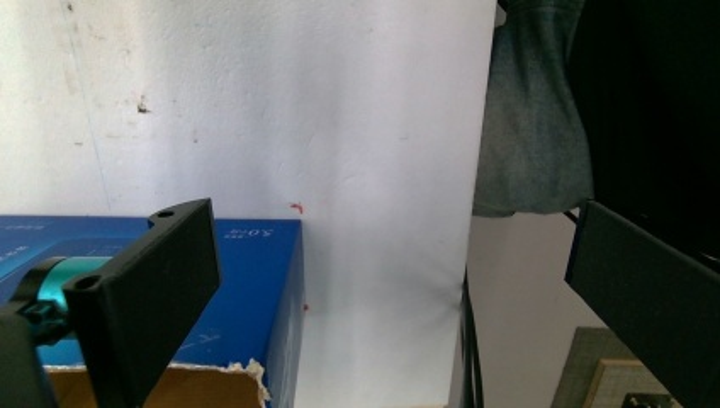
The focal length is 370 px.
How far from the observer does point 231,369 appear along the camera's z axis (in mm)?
150

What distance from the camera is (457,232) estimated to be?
1.040 ft

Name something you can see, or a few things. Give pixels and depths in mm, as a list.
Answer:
- box (247, 288): 205 mm

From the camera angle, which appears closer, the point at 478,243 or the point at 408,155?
the point at 408,155

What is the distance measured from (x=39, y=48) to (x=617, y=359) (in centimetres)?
152.8

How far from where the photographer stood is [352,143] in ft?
0.944

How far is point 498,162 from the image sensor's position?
0.371m

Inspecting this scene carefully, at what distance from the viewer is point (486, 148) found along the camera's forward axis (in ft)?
1.215

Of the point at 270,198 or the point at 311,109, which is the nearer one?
the point at 311,109

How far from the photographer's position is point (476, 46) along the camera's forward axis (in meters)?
0.269

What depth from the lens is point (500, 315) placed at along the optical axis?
110.0 cm

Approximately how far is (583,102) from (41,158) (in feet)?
1.511

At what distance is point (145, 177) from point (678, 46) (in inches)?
16.00

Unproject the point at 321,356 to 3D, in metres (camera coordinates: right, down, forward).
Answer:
(-0.037, 0.145, 0.351)

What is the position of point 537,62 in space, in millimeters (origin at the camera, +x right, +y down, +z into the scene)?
(172, -138, 356)

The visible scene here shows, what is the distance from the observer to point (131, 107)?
10.69 inches

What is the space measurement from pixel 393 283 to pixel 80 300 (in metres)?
0.286

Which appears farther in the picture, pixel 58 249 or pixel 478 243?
pixel 478 243
